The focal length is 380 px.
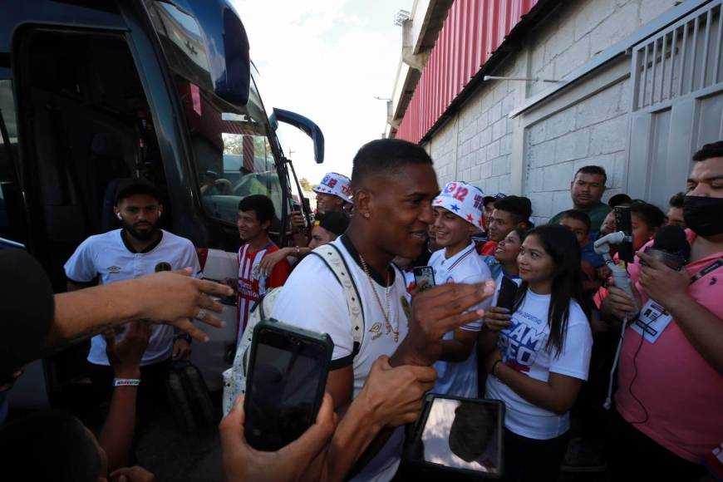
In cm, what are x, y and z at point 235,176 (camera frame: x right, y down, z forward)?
(-119, -61, 360)

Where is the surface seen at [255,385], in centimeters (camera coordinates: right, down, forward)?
(-21, 29, 77)

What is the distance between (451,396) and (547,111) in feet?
14.0

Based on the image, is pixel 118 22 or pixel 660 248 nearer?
pixel 660 248

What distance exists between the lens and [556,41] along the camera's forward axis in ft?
14.3

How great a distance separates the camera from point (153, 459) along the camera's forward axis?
103 inches

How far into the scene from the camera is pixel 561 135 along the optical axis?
4324mm

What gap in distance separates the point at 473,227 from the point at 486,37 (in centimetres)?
454

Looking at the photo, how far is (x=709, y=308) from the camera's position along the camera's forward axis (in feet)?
5.03

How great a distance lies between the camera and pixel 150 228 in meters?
2.53

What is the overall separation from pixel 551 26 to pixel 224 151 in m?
4.01

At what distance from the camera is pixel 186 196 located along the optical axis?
280 centimetres

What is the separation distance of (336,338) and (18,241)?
2601 millimetres

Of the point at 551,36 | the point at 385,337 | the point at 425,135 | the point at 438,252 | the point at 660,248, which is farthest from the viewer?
the point at 425,135

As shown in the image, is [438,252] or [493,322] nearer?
[493,322]

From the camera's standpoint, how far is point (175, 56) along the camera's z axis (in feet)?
9.41

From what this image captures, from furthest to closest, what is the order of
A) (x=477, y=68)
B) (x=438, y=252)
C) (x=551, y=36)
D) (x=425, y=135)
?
(x=425, y=135)
(x=477, y=68)
(x=551, y=36)
(x=438, y=252)

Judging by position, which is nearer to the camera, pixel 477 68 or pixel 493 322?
pixel 493 322

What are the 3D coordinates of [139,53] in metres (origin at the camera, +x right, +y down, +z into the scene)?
(-1.55, -1.31, 2.66)

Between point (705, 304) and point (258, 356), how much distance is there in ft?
5.86

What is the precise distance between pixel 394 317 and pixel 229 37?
2.01 m

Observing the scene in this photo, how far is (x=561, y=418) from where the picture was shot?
1956 mm

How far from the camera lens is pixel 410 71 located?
48.0 feet
